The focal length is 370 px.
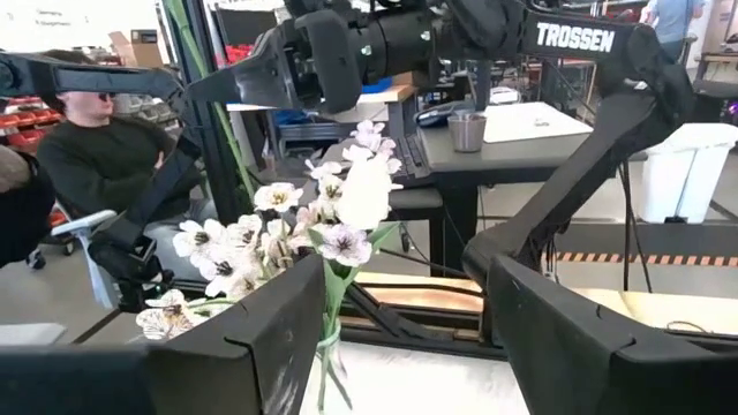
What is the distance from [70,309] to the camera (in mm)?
2148

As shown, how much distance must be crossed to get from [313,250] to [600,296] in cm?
52.2

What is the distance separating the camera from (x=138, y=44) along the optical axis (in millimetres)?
3442

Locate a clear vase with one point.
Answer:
(330, 367)

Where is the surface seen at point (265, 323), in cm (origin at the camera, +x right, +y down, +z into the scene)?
(-1.9, 2.0, 6.4)

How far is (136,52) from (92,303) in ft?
8.07

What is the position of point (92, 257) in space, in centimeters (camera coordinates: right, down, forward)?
(-45.0, 7.6, 58.8)

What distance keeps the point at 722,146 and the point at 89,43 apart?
202.37 inches

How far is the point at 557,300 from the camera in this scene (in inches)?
2.98

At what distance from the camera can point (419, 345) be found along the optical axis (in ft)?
1.66

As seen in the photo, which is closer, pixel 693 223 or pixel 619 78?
pixel 619 78

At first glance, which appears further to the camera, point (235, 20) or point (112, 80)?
point (235, 20)

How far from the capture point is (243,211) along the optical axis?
49.2cm

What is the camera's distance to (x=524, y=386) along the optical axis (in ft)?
0.28

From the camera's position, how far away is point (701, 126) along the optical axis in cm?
223.9

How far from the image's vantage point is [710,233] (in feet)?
7.34

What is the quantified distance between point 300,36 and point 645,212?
2907mm

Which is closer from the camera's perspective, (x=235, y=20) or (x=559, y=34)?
(x=559, y=34)
